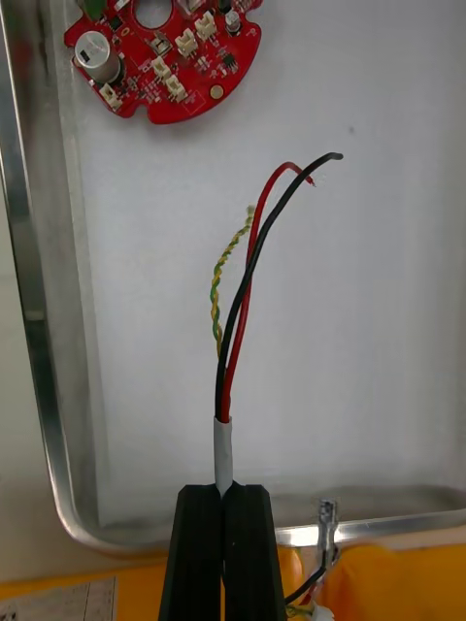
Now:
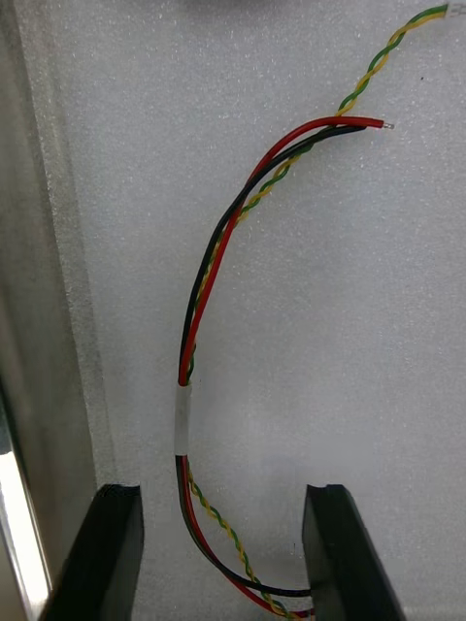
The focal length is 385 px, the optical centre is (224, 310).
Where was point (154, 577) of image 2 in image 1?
[124, 465]
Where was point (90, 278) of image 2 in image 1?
[93, 273]
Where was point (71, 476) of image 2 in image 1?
[76, 390]
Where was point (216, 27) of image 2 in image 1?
[165, 147]
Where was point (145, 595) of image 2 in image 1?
[117, 478]
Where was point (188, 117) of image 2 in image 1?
[151, 190]
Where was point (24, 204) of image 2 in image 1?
[60, 231]
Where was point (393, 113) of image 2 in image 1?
[254, 192]
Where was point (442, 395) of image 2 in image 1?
[289, 341]
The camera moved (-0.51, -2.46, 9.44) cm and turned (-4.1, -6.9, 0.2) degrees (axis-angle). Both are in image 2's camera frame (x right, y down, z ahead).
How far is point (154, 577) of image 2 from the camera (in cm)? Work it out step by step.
In image 1: (124, 465)
Lens distortion: too large to triangulate
Estimated depth ≈ 14.1 cm
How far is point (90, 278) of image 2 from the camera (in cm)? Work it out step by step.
In image 1: (93, 273)
Lens distortion: small
Corrected for the turn = (93, 273) rotated by (4.1, 6.9, -0.2) degrees = (142, 247)
Disparity in x = 142 − 90 = 52 px
Pixels from centre = 142 − 224 = -82 px
Depth = (focal length × move right − pixels from centre × move ahead) / disparity = (385 × (-0.51) − (-82) × 9.44) / 52 = (-196.35 − (-774.08)) / 52 = 577.73 / 52 = 11.1 cm
